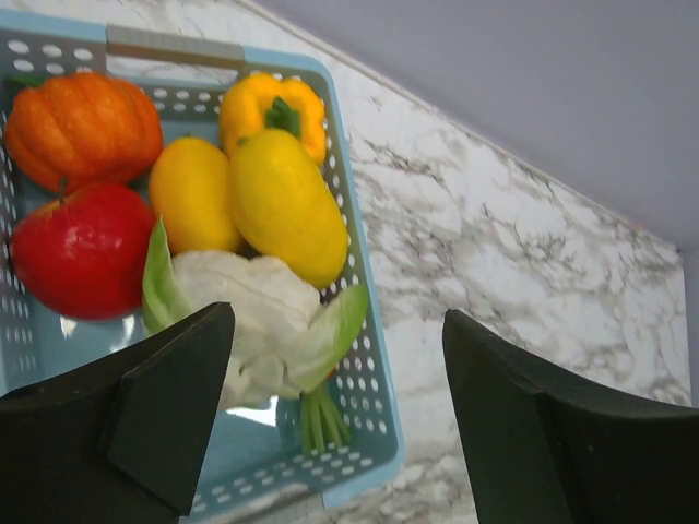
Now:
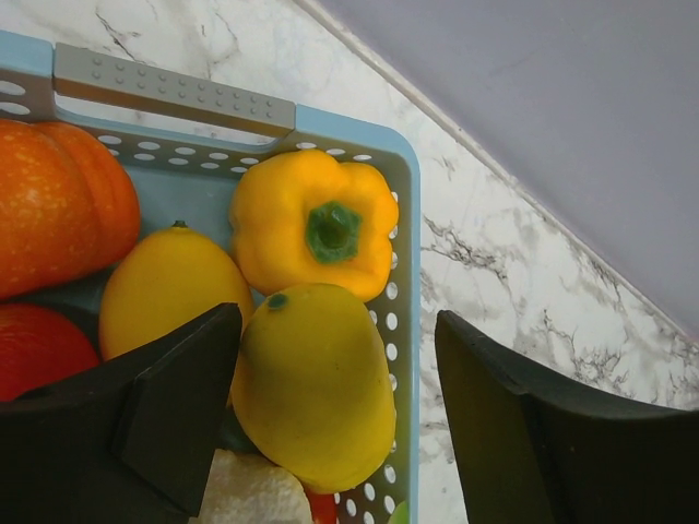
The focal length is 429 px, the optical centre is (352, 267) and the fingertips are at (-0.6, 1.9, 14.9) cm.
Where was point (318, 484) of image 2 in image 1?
[297, 262]
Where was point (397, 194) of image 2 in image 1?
[322, 100]
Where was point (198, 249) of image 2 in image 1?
[201, 146]
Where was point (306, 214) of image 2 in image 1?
[262, 111]
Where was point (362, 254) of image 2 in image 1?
[304, 134]
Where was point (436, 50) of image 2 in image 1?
[344, 18]
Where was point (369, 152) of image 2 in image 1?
[298, 72]
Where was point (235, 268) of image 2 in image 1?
[225, 156]
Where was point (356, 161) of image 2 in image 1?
[291, 80]
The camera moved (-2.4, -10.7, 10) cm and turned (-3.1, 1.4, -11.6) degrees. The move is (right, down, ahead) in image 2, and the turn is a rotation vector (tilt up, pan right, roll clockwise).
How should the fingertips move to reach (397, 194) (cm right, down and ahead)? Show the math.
Same point in image 1: (322, 100)
Lens distortion: small
With the camera's turn undone = (322, 100) rotated by (3.1, -1.4, 11.6) degrees = (348, 69)
Shift in y = 69 - 194 = -125 px
Pixels from centre = 69 - 267 = -198 px
Depth = (focal length · move down - pixels from centre · move ahead) / shift = (429 · (-10.7) - (-198) · 10) / (-125) = (-4590.3 - (-1980)) / (-125) = -2610.3 / (-125) = 20.9 cm
Right of the camera = (x - centre x) · depth / focal length = (397 - 352) · 20.9 / 429 = 2.2 cm
Down from the camera = (y - centre y) · depth / focal length = (194 - 267) · 20.9 / 429 = -3.6 cm
From the fingertips = (right, down, depth) - fingertips = (2.2, -3.6, 20.9) - (-0.6, 1.9, 14.9) = (2.8, -5.5, 6.0) cm
Would the fingertips close on that exact spot? no
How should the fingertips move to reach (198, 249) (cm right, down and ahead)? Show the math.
Same point in image 1: (201, 146)
Lens distortion: small
With the camera's turn undone = (201, 146) rotated by (3.1, -1.4, 11.6) degrees = (217, 90)
Shift in y = 90 - 249 = -159 px
Pixels from centre = 90 - 267 = -177 px
Depth = (focal length · move down - pixels from centre · move ahead) / shift = (429 · (-10.7) - (-177) · 10) / (-159) = (-4590.3 - (-1770)) / (-159) = -2820.3 / (-159) = 17.7 cm
Right of the camera = (x - centre x) · depth / focal length = (198 - 352) · 17.7 / 429 = -6.4 cm
Down from the camera = (y - centre y) · depth / focal length = (249 - 267) · 17.7 / 429 = -0.7 cm
From the fingertips = (right, down, depth) - fingertips = (-6.4, -0.7, 17.7) - (-0.6, 1.9, 14.9) = (-5.8, -2.6, 2.8) cm
Would the fingertips close on that exact spot? no
